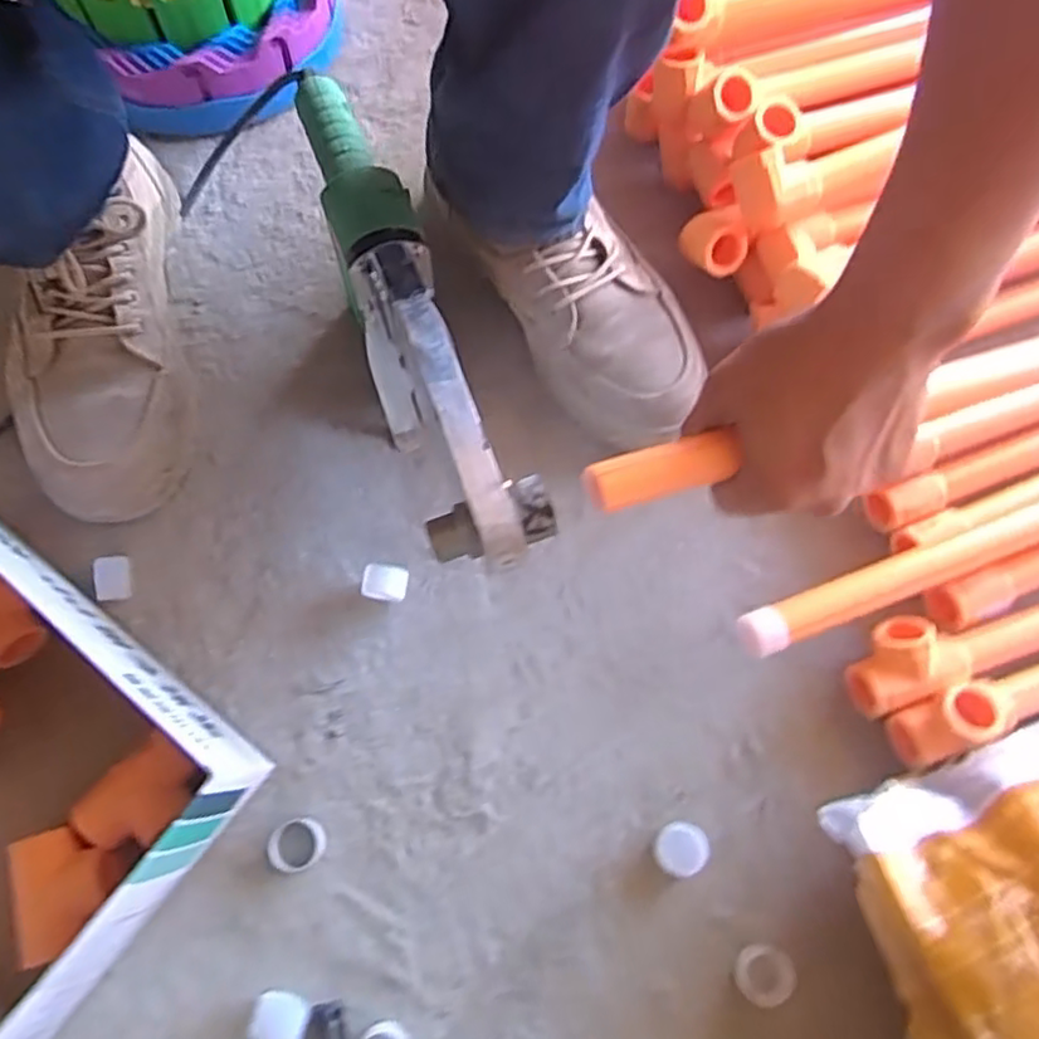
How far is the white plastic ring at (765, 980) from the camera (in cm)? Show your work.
Edges: (765, 944), (765, 1008)
Real size ~ 3.7 cm
Size in pixels = 1008 - 944 = 64 px
Focal length ~ 760 px
Depth = focal length * real size / size in pixels = 760 * 3.7 / 64 = 43.9 cm
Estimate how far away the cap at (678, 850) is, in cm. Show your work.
Edges: (652, 850), (710, 850)
Real size ~ 3.5 cm
Size in pixels = 710 - 652 = 58 px
Depth = focal length * real size / size in pixels = 760 * 3.5 / 58 = 45.9 cm
